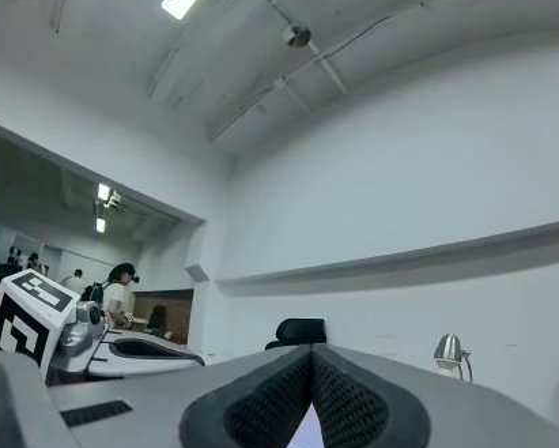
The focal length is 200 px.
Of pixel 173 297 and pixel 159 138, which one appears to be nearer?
pixel 159 138

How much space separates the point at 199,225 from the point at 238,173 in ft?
2.664

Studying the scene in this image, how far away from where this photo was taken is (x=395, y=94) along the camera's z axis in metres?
1.351

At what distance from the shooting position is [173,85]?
6.459ft

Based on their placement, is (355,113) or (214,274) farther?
(214,274)

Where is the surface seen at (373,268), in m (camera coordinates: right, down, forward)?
(0.568, 0.271, 1.142)

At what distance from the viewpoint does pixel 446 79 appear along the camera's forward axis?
105.9 cm

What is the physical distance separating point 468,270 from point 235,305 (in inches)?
75.71

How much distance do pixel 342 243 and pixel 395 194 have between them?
0.436 meters

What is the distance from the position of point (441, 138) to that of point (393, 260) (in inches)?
32.08

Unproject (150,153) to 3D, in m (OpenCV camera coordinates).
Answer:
(-1.397, -0.768, 2.048)

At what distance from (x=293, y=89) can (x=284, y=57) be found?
14.15 inches

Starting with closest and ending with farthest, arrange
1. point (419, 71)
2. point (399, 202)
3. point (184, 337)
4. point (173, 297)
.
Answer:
point (399, 202) < point (419, 71) < point (184, 337) < point (173, 297)

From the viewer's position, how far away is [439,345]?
31.1cm

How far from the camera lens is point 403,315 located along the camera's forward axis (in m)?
0.914

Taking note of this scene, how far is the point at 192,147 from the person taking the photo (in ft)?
8.016

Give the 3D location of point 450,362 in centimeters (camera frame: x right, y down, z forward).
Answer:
(33.1, 27.2, 26.5)

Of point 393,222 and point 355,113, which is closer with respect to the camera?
point 393,222

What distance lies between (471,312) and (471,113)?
1180mm

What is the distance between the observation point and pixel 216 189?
2.561m

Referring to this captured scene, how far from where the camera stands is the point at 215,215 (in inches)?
94.79

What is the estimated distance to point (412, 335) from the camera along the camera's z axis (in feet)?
2.740

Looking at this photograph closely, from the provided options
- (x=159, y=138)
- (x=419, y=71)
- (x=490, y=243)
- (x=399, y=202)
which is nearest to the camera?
(x=490, y=243)
